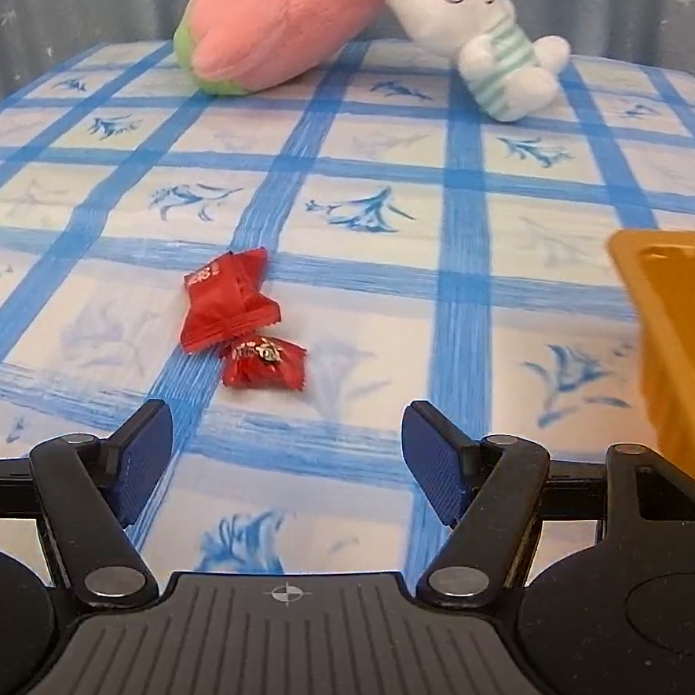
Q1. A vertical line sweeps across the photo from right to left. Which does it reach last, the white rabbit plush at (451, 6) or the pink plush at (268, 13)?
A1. The pink plush.

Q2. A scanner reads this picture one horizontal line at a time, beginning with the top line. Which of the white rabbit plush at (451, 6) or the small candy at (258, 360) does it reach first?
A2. The white rabbit plush.

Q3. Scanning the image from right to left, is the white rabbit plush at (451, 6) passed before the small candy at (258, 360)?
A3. Yes.

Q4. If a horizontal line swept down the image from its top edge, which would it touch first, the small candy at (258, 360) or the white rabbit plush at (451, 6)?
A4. The white rabbit plush.

